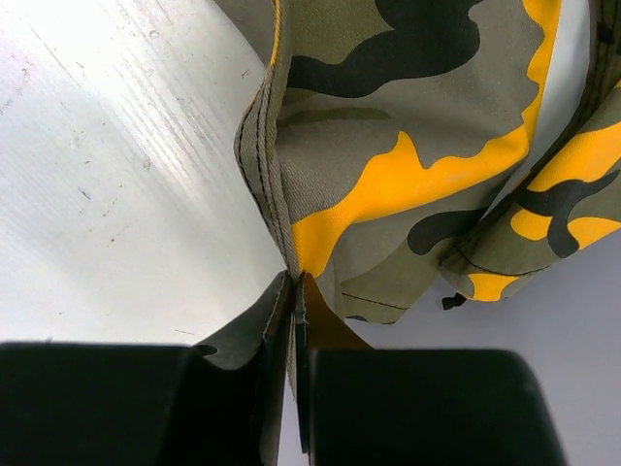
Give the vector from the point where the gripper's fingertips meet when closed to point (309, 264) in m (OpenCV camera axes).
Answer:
(0.006, -0.006, 0.012)

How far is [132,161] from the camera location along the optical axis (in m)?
0.187

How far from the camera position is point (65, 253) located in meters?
0.211

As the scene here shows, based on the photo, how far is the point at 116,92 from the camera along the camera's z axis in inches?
6.66

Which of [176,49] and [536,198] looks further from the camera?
[536,198]

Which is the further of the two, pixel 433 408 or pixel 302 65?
pixel 302 65

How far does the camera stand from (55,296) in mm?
226

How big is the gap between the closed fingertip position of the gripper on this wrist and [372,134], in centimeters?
7.9

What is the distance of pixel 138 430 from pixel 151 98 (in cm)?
17.5

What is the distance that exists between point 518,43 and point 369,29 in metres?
0.073

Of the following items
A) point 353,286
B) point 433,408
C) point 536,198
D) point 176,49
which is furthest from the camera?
point 353,286

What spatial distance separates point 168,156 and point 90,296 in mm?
107

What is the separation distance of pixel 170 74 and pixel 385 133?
0.333 feet

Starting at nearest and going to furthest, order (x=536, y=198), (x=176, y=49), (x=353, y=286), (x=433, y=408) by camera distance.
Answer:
(x=433, y=408) < (x=176, y=49) < (x=536, y=198) < (x=353, y=286)

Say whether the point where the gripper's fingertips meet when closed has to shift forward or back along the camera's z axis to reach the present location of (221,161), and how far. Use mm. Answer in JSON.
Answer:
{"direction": "forward", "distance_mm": 45}

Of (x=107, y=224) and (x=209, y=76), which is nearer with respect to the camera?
(x=209, y=76)

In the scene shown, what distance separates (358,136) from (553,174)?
10.4 centimetres

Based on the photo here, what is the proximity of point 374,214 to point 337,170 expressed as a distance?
0.032 m

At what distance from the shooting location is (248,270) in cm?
23.6

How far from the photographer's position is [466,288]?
234mm

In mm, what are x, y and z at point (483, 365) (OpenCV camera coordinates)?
(15, 11, 32)

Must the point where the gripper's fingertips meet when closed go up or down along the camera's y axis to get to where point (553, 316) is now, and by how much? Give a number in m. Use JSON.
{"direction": "down", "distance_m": 0.033}

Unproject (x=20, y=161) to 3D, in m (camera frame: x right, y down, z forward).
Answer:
(-0.139, -0.037, 0.180)

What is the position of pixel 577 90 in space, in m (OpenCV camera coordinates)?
(0.142, -0.079, 0.199)

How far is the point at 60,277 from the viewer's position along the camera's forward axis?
21.9 cm

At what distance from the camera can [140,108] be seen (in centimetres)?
17.4

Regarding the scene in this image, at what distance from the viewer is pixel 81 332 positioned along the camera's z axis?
244 millimetres
